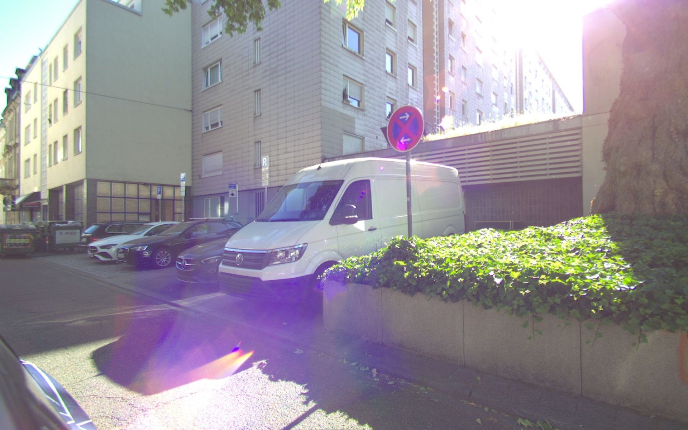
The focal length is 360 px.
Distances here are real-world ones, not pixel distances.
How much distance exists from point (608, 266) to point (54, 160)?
30.5 m

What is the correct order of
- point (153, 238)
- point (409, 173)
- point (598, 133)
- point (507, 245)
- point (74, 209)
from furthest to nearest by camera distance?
point (74, 209), point (153, 238), point (598, 133), point (409, 173), point (507, 245)

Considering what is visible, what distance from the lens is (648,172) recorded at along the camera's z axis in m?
5.43

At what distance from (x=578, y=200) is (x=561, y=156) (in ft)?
5.16

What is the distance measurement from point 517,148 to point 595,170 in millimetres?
2124

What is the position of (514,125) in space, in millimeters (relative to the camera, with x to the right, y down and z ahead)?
(5472, -2665, 11129)

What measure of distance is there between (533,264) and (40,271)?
45.8 ft

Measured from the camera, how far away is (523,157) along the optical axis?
11.0 m

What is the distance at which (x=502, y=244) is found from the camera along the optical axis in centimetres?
464

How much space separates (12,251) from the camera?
596 inches

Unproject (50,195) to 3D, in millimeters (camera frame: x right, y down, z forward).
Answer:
(-20371, -1233, 25284)

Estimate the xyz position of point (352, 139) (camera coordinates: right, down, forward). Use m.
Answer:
(0.72, -3.72, 18.35)

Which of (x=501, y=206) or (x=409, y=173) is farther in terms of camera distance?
(x=501, y=206)

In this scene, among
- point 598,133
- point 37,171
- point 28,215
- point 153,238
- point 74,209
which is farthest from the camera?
point 28,215

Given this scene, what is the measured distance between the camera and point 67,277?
1017 cm

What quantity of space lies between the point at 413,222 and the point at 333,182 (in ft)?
7.23

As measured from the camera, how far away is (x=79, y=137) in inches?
840

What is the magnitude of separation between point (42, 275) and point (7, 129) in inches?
1588

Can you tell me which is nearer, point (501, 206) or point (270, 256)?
point (270, 256)

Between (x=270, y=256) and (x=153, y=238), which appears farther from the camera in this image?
(x=153, y=238)

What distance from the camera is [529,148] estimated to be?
10.9 metres

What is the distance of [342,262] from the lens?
18.8 feet

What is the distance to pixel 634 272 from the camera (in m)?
3.18
